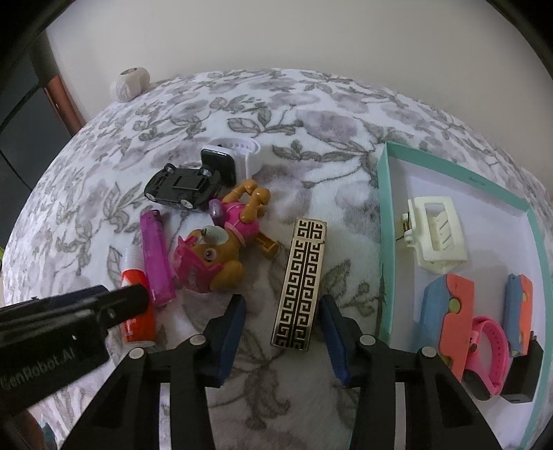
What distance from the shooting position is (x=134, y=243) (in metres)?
0.153

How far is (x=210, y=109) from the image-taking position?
247 millimetres

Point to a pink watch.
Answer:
(490, 350)

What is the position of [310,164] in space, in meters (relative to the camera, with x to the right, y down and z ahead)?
(0.027, -0.070, 0.178)

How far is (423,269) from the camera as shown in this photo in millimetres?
120

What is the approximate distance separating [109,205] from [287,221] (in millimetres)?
199

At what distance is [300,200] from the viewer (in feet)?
0.527

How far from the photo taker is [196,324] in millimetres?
122

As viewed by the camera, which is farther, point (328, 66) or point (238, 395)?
point (328, 66)

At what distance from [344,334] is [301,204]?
0.341 ft

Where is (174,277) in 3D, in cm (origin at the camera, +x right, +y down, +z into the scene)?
(-7.5, 2.4, 13.7)

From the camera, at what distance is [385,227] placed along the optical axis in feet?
0.421

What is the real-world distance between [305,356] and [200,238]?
9.1 cm

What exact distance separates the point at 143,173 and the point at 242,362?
21.5cm

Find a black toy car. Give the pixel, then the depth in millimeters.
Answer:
[183, 190], 143 millimeters

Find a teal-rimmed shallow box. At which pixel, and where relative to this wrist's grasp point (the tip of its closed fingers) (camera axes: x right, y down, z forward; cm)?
(385, 224), offset (6.9, -4.9, 0.0)

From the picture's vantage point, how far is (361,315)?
120 mm

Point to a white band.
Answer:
(238, 155)

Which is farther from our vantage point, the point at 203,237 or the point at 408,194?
the point at 408,194

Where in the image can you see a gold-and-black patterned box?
[300,276]

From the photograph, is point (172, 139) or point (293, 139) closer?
point (293, 139)

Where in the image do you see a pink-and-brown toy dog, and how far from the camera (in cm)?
[214, 256], 11.2 cm

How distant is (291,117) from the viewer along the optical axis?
217 mm
